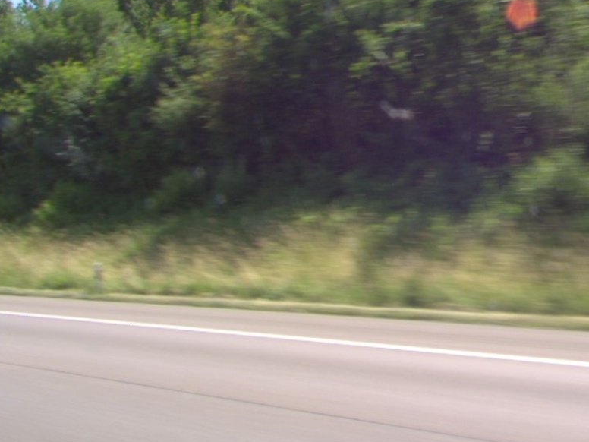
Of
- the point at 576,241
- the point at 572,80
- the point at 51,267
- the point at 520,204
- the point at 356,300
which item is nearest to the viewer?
the point at 576,241

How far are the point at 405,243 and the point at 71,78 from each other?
84.0 ft

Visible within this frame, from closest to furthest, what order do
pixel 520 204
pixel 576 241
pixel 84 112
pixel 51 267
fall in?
pixel 576 241 → pixel 520 204 → pixel 51 267 → pixel 84 112

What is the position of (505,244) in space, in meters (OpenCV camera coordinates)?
(5.30, 0.57, 18.28)

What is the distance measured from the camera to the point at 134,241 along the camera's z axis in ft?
96.7

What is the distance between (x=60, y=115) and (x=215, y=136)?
1117 centimetres

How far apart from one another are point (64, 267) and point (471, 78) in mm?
16114

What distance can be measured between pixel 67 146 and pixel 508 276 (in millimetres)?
27730

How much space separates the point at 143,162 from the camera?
3565cm

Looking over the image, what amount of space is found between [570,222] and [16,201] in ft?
98.7

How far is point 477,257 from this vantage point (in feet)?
60.4

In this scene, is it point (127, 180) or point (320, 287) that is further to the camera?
point (127, 180)

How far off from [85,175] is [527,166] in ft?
75.4

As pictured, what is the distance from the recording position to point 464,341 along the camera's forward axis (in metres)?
11.2

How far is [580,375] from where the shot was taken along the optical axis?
7999 mm

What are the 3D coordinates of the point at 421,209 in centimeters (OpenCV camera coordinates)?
(386, -34, 2259)

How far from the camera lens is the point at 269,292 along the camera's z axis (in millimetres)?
21236

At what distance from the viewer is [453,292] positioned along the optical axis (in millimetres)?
16897

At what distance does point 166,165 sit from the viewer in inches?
1372

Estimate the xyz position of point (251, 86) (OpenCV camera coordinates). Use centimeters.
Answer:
(-163, -531, 3206)

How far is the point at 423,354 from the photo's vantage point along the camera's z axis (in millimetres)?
10191

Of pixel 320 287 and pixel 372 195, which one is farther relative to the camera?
pixel 372 195

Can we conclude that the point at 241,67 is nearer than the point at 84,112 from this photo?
Yes
